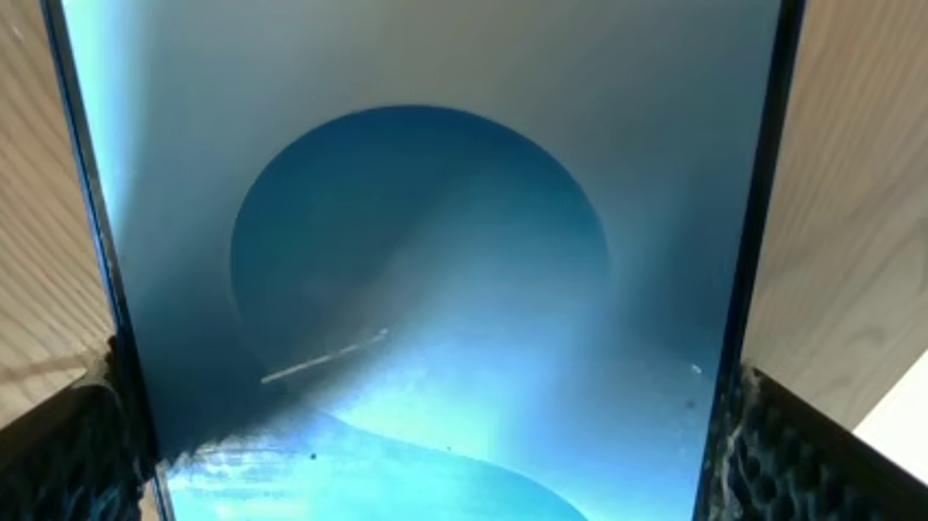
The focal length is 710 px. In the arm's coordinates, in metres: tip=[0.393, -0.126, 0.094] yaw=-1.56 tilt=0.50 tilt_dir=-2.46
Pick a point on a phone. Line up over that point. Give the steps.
Phone: at (421, 22)
Going straight down, the gripper lands at: (427, 408)
Error right in the image ≈ 0.007 m
Error up in the image ≈ 0.049 m
Image right, in the arm's axes = (cos(yaw), sin(yaw)) = (cos(-1.56), sin(-1.56)) = (0.011, -1.000)
Image up, in the arm's axes = (-sin(yaw), cos(yaw)) = (1.000, 0.011)
Move = error right × image right + error up × image up = 0.007 × (0.011, -1.000) + 0.049 × (1.000, 0.011) = (0.049, -0.006) m
Target = tip + move = (0.393, -0.126) + (0.049, -0.006) = (0.442, -0.132) m
Distance to move = √(0.049² + (-0.006)²) = 0.049 m
Lined up before moving (within 0.02 m)? 0.049 ≥ 0.02, so no
